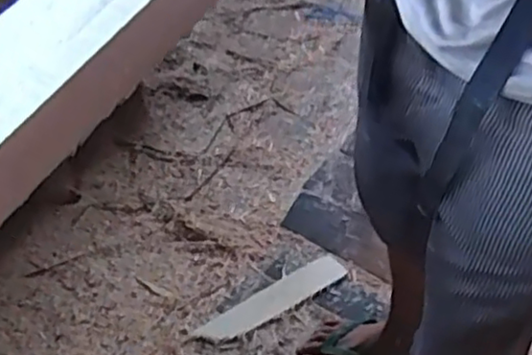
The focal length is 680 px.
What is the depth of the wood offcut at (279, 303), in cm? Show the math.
Edge pixels: (207, 339), (339, 262)
Actual span ≈ 30.0 cm
Apparent span = √((339 − 207)² + (339 − 262)²) = 153 px
Distance from the camera = focal length × actual span ÷ apparent span = 680 × 30.0 ÷ 153 = 133.3 cm
